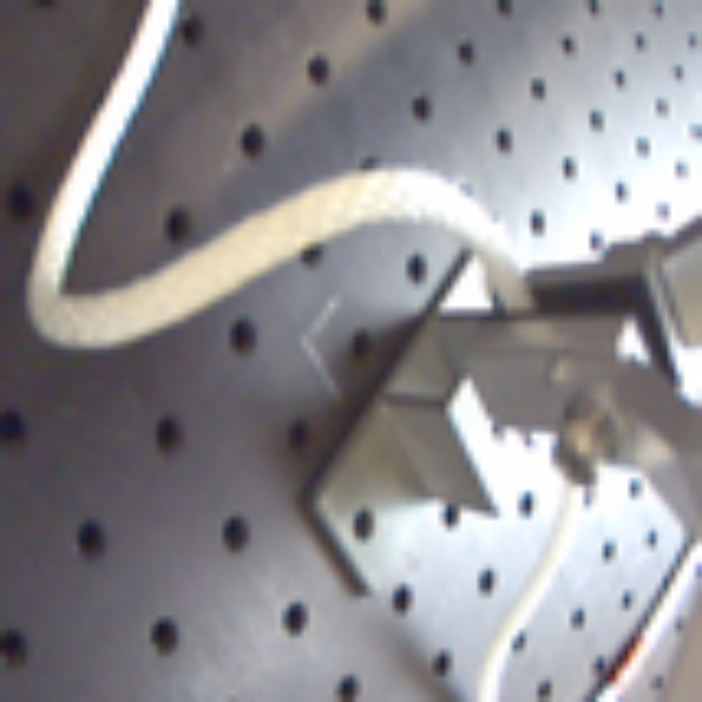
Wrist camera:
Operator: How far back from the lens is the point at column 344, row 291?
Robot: 17.7 centimetres
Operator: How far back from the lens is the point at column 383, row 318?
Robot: 18.4 centimetres
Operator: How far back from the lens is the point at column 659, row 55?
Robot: 27.5 centimetres
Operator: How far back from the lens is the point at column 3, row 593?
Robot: 12.7 centimetres
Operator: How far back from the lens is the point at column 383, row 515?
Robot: 18.0 centimetres
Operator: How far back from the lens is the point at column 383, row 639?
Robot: 18.6 centimetres
